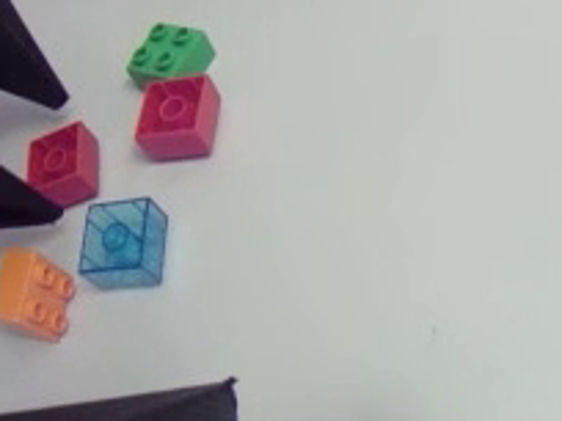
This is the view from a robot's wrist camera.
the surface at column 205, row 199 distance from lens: 27.9 cm
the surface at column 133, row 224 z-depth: 26.5 cm
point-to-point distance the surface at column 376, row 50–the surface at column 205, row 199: 10.6 cm
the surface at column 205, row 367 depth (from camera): 24.4 cm
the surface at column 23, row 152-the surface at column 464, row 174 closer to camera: the surface at column 464, row 174
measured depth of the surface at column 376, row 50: 29.0 cm
